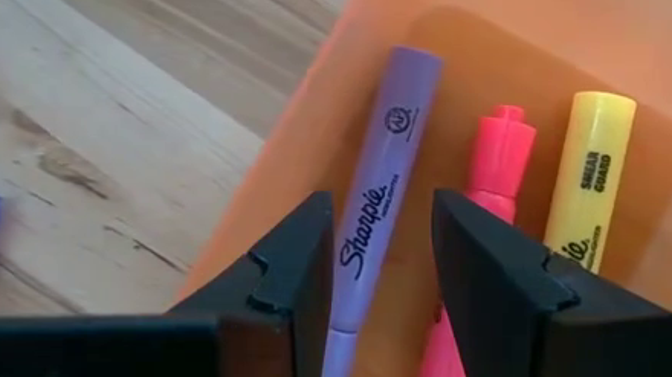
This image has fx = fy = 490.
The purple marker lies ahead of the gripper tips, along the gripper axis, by 4.2 cm.
